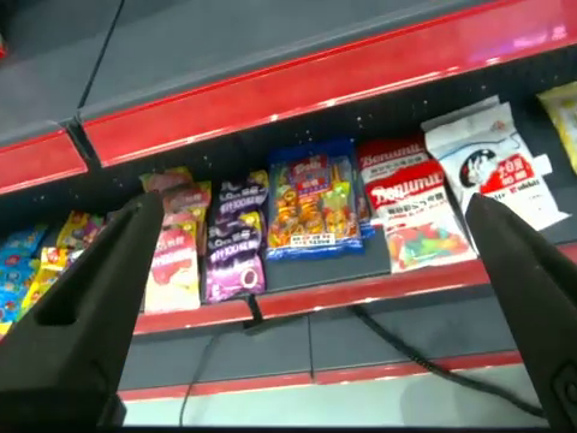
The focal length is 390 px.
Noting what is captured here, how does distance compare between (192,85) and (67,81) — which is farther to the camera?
(67,81)

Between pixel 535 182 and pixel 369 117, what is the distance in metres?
0.29

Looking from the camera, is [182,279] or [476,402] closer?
[182,279]

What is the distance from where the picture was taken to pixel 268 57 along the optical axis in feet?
0.97

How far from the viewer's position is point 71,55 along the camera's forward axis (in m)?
0.42

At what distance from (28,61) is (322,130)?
1.554 feet

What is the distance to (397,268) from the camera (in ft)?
2.04

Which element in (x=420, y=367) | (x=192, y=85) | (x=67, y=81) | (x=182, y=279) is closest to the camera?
(x=192, y=85)

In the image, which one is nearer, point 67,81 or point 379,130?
point 67,81

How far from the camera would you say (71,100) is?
0.36 m

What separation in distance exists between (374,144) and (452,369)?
1.914ft

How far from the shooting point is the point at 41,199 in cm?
91.5

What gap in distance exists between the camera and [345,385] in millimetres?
1024

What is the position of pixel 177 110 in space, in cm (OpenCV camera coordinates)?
(-9.0, -8.6, 31.9)

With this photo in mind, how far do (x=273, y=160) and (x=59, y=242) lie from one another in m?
0.52

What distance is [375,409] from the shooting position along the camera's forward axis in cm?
97.4

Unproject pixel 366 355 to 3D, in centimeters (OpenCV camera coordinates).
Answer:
(19.0, 34.2, 95.9)

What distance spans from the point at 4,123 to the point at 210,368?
840 millimetres

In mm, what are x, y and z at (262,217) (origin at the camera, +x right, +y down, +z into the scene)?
(-48, 2, 735)

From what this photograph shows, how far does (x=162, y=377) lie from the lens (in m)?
1.08

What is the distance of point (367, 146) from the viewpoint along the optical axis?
0.76m

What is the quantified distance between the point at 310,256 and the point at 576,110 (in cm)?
50.4

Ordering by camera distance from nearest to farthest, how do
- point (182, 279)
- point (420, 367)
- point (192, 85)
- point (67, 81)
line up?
point (192, 85) → point (67, 81) → point (182, 279) → point (420, 367)
